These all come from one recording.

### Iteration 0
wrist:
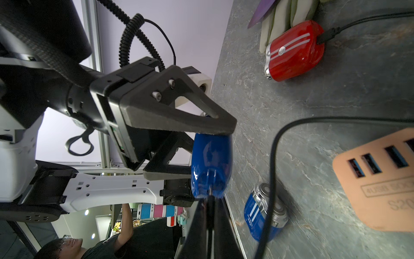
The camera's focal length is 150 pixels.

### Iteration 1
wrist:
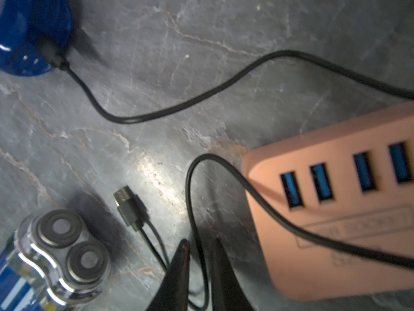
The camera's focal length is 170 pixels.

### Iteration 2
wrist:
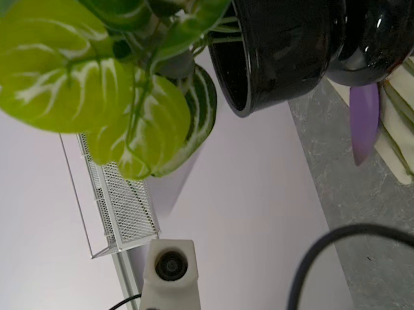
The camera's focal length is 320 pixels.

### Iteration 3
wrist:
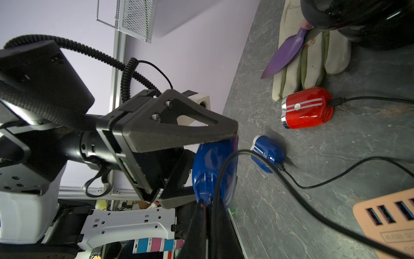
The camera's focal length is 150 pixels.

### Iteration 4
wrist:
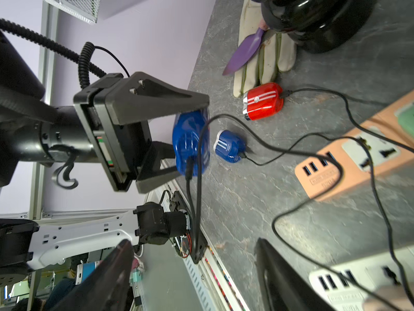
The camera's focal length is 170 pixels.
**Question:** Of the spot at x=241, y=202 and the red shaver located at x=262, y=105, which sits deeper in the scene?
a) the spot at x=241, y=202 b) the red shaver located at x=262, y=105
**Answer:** a) the spot at x=241, y=202

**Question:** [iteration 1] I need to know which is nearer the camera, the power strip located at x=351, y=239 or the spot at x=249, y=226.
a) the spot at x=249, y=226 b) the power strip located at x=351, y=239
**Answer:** b) the power strip located at x=351, y=239

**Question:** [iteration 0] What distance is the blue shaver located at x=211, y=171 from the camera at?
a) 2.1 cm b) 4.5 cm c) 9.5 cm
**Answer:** c) 9.5 cm

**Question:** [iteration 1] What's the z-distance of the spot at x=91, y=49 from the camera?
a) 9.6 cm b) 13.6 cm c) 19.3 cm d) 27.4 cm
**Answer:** a) 9.6 cm

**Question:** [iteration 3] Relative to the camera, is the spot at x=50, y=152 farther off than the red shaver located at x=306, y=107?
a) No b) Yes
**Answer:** a) No

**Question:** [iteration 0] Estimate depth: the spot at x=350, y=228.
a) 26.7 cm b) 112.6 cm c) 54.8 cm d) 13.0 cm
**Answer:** d) 13.0 cm

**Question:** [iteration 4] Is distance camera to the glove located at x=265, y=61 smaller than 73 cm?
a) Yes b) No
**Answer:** a) Yes

